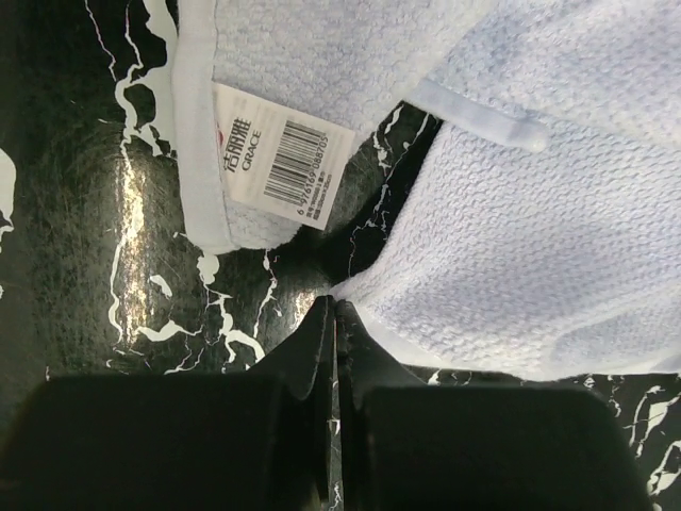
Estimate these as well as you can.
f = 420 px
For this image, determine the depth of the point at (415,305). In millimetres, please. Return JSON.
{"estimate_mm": 162}
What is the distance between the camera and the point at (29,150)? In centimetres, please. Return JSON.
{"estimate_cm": 14.0}
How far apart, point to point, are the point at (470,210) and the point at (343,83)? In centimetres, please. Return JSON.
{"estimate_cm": 6.7}
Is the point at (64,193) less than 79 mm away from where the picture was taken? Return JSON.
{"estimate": false}
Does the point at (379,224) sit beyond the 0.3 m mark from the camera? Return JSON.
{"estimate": false}
